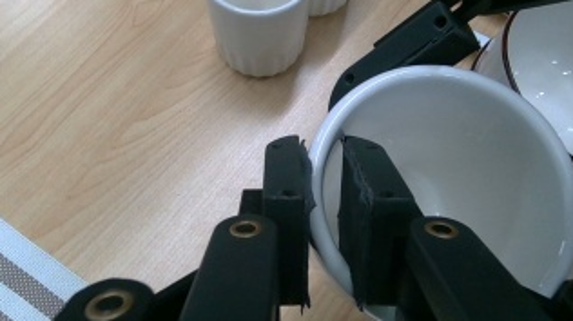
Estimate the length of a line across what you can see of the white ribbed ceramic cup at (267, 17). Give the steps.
Physical size ≈ 5.5 cm
Endpoints: (211, 17), (307, 17)
Size in pixels = 307 - 211 = 96 px
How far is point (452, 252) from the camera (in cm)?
6.5
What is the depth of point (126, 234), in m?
0.232
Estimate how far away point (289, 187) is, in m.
0.081
